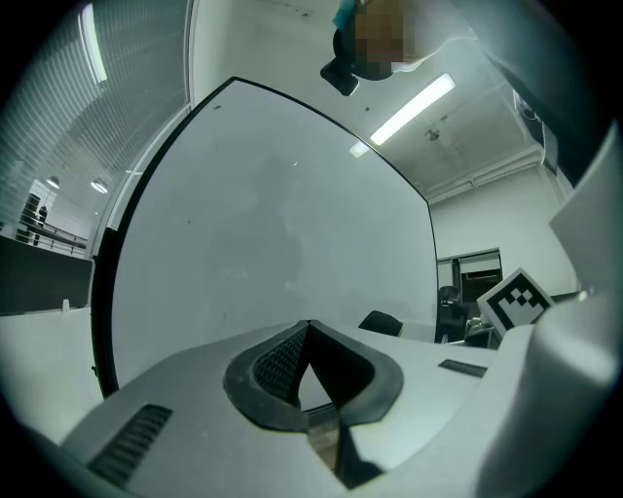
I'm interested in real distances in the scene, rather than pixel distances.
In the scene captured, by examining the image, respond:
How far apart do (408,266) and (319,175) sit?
0.424 metres

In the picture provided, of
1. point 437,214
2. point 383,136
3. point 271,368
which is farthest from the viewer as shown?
point 437,214

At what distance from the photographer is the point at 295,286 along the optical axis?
0.249m

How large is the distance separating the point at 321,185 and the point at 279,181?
0.103 meters

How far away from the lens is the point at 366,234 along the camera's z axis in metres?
0.373

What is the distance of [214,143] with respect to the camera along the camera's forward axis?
21.9 centimetres

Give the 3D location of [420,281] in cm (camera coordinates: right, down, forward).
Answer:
(43.4, 13.2, 50.0)

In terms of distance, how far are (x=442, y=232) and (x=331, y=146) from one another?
3.663 metres

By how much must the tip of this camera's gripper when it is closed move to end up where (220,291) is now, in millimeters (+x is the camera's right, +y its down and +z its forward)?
(-139, 9, 80)

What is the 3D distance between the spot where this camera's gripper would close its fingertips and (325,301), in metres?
0.170

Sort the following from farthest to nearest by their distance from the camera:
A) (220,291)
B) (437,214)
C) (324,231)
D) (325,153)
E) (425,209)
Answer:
(437,214), (425,209), (325,153), (324,231), (220,291)

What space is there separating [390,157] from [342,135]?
2667 millimetres

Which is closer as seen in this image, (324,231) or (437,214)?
(324,231)

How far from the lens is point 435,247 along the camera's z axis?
689mm

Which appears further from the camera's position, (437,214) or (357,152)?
(437,214)

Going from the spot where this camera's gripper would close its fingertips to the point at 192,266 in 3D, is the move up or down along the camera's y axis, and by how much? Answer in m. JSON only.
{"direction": "up", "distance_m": 0.027}

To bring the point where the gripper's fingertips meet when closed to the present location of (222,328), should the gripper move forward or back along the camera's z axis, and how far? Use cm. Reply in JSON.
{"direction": "forward", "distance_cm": 6.8}

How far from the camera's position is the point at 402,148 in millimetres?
2071

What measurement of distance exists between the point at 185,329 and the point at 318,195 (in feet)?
1.127

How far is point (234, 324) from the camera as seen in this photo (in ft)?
0.615

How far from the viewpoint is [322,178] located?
13.20 inches

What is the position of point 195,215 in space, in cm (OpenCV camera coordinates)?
(-17.9, -5.2, 19.0)

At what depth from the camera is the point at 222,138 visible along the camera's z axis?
9.00 inches

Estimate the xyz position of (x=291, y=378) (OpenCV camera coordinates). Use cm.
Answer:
(-1.3, 8.7, 7.8)

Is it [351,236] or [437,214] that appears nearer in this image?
[351,236]

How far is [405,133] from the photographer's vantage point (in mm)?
1835

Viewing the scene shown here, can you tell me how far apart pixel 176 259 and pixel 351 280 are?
0.324 m
